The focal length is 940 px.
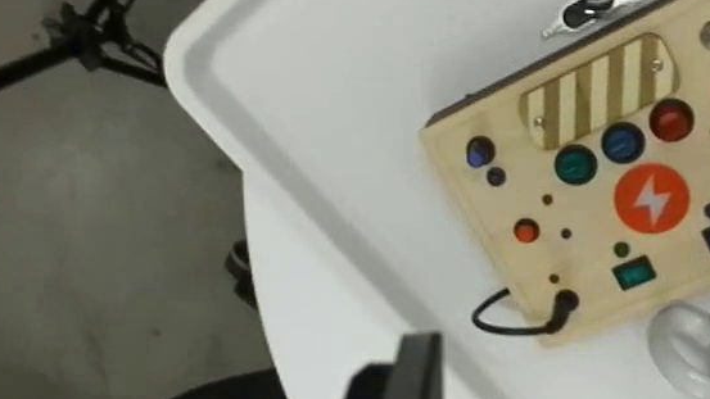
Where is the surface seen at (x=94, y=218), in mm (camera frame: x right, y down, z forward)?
(-409, 34, 1607)

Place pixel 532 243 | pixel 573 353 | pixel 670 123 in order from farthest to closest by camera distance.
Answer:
pixel 573 353
pixel 532 243
pixel 670 123

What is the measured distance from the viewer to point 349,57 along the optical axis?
54.5 cm

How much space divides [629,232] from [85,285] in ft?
4.318

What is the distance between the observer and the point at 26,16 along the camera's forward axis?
147.6 cm

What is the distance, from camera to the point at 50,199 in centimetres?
162.0

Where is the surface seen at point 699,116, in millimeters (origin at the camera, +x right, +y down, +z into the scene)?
(173, -43, 460)

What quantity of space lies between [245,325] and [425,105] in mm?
1112

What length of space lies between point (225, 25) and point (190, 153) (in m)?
0.973

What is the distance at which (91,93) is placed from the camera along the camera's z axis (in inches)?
59.95

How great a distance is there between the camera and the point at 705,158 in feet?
1.530

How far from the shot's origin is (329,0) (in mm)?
537

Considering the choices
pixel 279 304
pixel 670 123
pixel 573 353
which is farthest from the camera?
pixel 279 304

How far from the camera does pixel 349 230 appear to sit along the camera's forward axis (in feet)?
1.897

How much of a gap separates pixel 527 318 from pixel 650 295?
72 millimetres

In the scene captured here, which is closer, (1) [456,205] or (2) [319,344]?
(1) [456,205]

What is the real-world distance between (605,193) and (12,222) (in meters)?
1.354

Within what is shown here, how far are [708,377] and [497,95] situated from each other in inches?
7.14

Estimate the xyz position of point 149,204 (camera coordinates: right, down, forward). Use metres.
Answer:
(-0.316, 0.011, 1.564)

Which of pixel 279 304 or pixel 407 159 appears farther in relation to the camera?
pixel 279 304

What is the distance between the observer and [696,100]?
458 millimetres

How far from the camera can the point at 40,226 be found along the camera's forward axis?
1.646 metres

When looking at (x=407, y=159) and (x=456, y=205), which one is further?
(x=407, y=159)
